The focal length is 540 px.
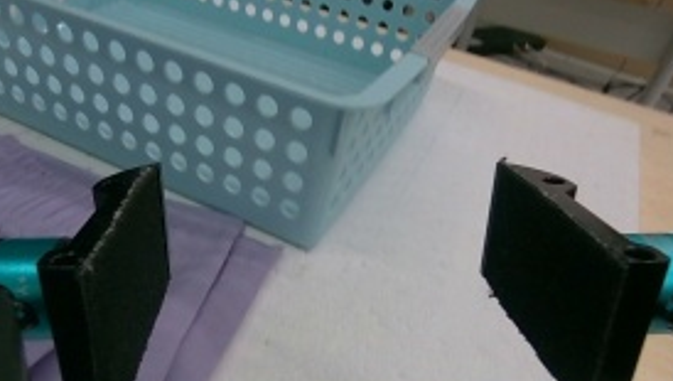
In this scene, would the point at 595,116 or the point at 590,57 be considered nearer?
the point at 595,116

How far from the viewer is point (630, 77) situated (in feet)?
7.47

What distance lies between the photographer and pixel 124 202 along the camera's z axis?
0.09 metres

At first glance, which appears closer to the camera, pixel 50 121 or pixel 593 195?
pixel 50 121

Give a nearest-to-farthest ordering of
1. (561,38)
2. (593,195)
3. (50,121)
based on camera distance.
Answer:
(50,121) < (593,195) < (561,38)

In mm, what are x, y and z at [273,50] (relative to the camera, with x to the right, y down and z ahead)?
(-49, -106, 412)

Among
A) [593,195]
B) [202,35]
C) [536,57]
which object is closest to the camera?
[593,195]

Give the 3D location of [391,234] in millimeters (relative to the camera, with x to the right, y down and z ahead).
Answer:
(27, 22, 269)

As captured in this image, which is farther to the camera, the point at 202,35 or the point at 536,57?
the point at 536,57

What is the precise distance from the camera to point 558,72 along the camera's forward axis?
221.6cm

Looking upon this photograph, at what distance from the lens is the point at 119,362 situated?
0.08 metres

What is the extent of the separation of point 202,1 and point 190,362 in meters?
0.32

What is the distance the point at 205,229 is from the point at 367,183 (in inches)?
3.97

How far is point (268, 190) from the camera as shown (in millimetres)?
235

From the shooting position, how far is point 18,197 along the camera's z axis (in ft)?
0.68

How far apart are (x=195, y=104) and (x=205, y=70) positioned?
0.060 ft

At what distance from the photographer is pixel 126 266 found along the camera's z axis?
0.279ft

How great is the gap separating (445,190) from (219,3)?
24.2cm

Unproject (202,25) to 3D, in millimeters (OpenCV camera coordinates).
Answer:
(-108, -131, 428)

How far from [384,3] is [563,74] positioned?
6.688ft

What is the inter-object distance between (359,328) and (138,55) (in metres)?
0.15

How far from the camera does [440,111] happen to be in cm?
38.4

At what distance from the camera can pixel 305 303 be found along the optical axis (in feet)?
0.73
